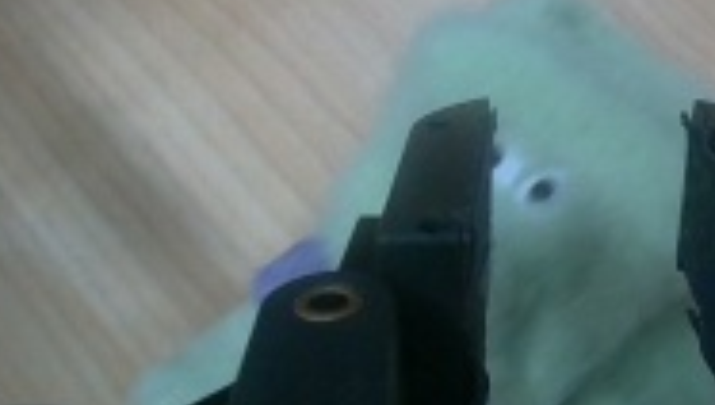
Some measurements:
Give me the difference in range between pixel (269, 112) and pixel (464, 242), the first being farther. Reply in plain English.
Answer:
Around 5.3 in, I think.
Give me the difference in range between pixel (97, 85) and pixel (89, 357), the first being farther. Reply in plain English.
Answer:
Around 1.2 in, I think.
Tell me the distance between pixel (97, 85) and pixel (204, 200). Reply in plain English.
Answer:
That's roughly 1.8 in.
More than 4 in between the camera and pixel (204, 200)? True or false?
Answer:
True.
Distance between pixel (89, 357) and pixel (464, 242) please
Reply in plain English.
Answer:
Roughly 5.4 in in a straight line.
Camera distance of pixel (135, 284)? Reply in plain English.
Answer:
Somewhere near 7.7 in.
